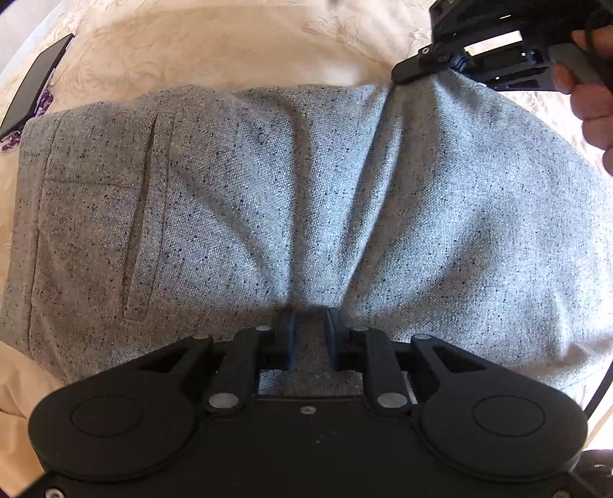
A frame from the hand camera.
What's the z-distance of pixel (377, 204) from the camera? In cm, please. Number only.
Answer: 14.2
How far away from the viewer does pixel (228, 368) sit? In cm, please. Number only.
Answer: 7.3
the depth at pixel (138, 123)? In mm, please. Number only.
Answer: 112
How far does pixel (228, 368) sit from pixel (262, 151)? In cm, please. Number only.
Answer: 9.9
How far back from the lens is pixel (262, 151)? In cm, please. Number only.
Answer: 13.0
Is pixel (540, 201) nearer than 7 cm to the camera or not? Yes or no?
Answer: no
